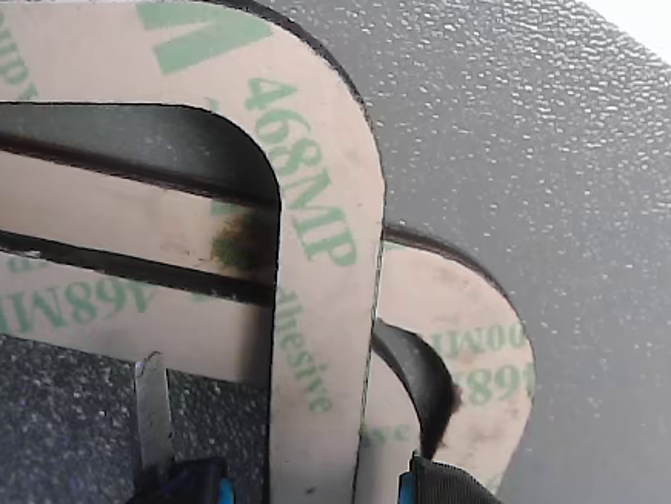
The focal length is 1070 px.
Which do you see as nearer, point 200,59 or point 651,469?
point 200,59

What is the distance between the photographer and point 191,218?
4.98 inches

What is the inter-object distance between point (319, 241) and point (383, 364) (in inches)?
0.88

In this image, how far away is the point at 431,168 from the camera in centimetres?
13.1

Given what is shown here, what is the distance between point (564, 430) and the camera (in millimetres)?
151

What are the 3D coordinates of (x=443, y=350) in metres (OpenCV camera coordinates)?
(0.014, 0.013, 0.137)

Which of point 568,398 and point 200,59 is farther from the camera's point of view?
point 568,398

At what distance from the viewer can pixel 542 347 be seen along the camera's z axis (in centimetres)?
14.5

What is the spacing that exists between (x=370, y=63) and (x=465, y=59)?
0.038ft

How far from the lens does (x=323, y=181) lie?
0.112 meters

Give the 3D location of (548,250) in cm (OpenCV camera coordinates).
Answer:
(2.8, 0.0, 13.8)

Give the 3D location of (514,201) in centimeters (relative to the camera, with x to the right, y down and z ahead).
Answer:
(2.3, -0.7, 13.4)

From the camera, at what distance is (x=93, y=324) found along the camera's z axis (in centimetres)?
12.5

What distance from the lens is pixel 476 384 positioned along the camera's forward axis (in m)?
0.140

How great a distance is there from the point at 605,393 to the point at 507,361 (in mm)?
20

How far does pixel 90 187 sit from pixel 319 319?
3.2 cm

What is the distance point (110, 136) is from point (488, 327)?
0.176ft

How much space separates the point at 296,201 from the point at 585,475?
7.2cm

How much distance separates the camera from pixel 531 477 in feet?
0.508

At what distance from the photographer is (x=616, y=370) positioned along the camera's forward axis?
0.483 ft

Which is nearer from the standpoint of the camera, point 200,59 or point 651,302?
point 200,59
